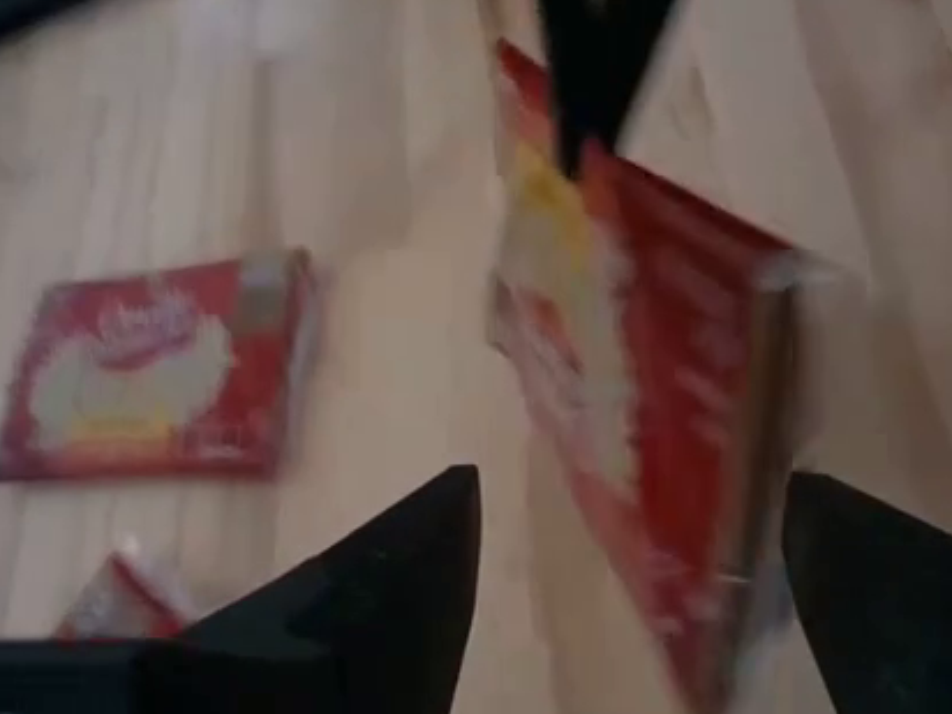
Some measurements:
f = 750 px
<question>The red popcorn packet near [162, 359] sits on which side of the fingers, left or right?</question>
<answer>left</answer>
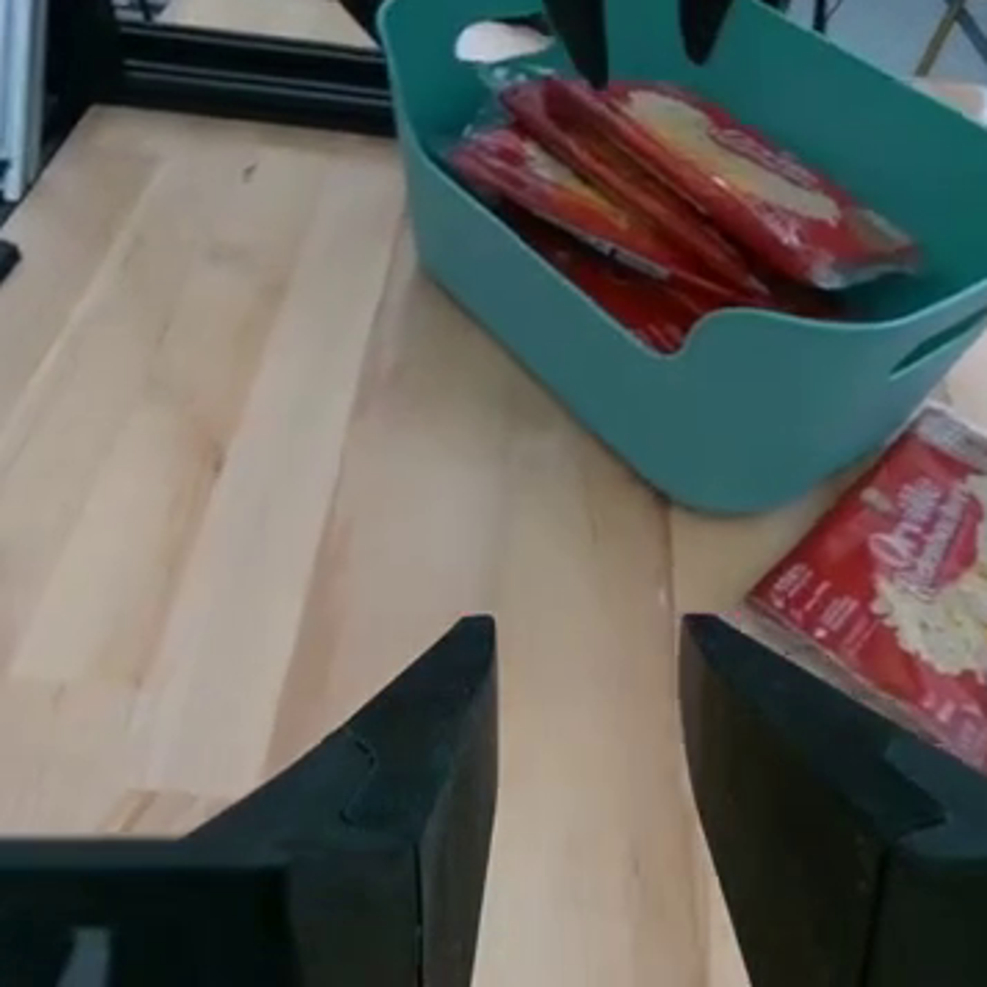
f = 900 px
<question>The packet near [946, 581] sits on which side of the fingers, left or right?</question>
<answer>right</answer>
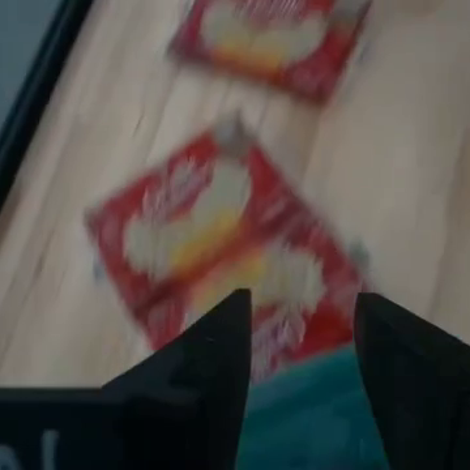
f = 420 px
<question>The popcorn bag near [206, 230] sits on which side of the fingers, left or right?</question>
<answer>left</answer>
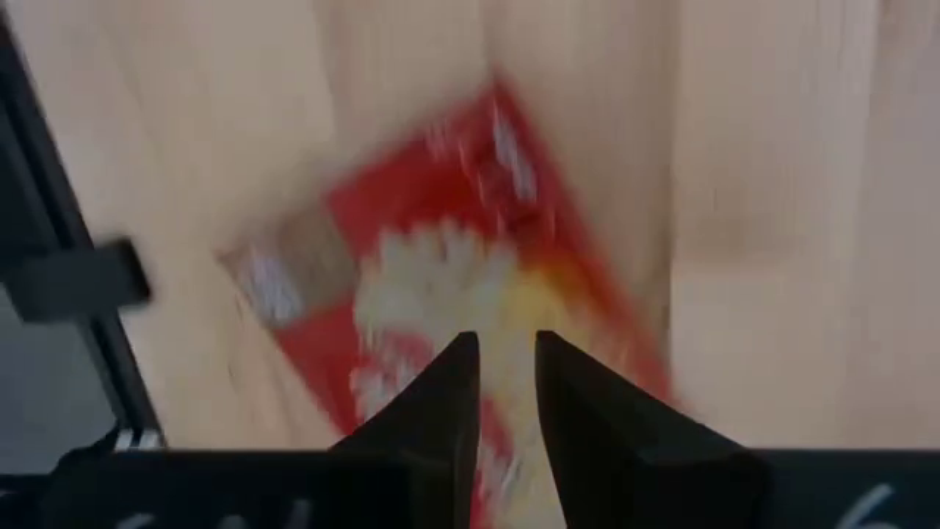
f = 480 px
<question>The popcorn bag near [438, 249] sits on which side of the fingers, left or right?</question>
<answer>left</answer>
